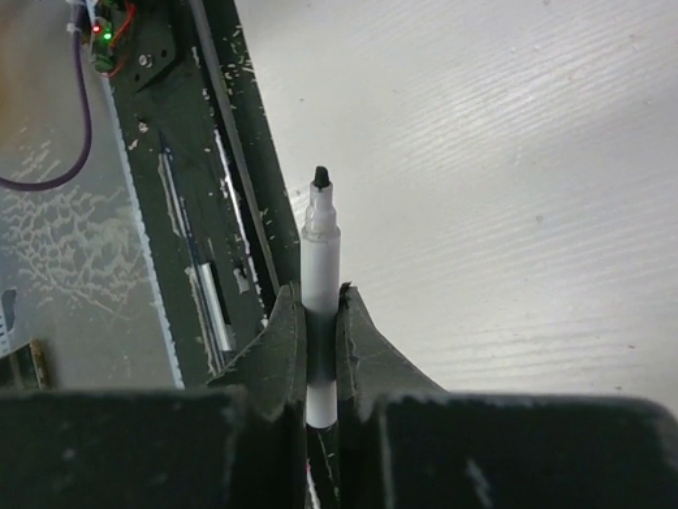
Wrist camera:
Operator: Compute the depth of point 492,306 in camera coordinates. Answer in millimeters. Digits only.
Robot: 266
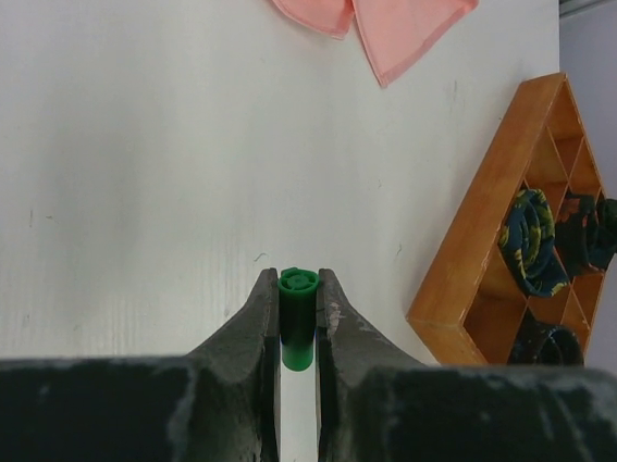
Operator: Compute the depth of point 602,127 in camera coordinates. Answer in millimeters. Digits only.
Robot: 609
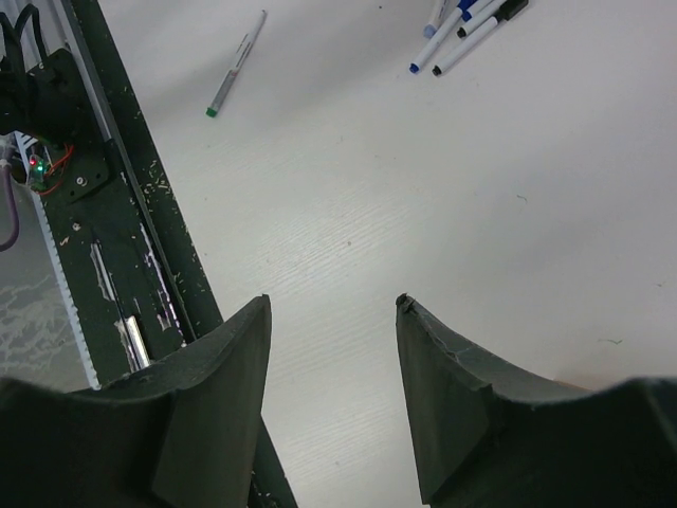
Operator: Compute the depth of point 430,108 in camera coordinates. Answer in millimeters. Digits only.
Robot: 391
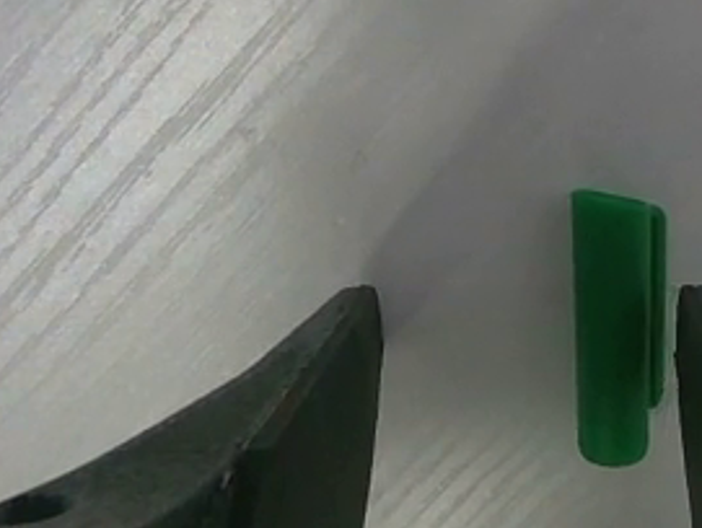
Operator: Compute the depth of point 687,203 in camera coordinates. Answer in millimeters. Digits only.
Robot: 146
